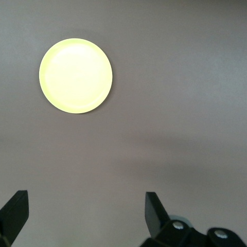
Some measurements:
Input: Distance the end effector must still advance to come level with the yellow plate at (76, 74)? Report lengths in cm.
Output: Around 37.0 cm
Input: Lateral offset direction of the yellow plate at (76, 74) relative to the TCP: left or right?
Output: Left
